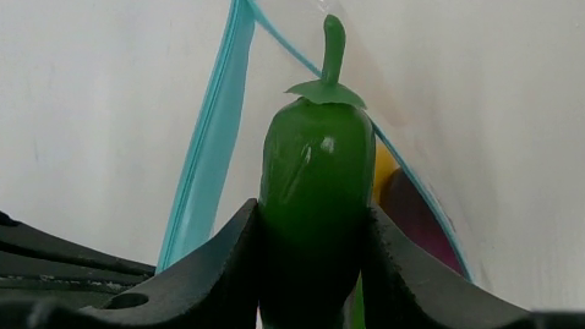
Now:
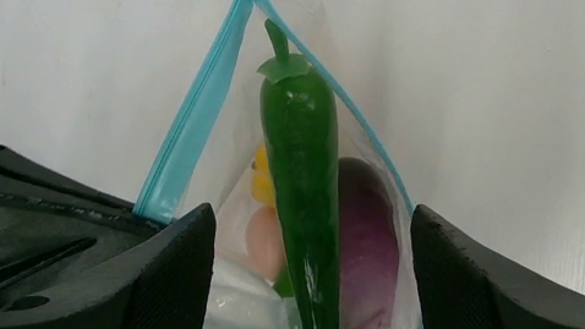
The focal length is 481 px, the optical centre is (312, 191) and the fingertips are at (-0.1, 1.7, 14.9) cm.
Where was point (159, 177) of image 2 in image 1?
[179, 230]
